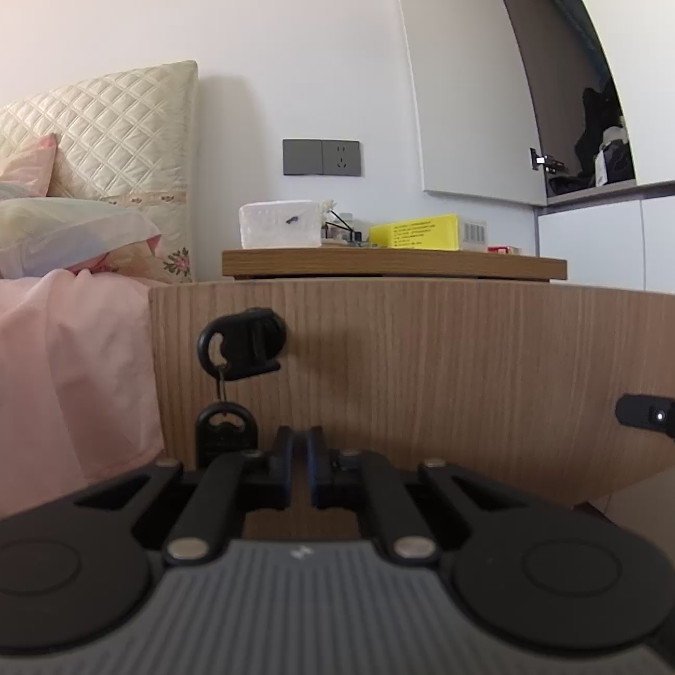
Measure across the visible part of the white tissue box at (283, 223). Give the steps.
True size ≈ 9.4 cm
Endpoints: (239, 225), (323, 223)
Size in the image = √((323 - 239)² + (225 - 223)²) = 84 px
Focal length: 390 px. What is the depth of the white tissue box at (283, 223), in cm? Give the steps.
Depth = focal length × true size / size in the image = 390 × 9.4 / 84 = 43.6 cm
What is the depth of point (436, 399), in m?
0.17
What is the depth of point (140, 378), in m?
0.34
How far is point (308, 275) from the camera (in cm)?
38.3
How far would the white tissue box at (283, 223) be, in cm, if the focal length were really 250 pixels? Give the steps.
Depth = focal length × true size / size in the image = 250 × 9.4 / 84 = 28.0 cm
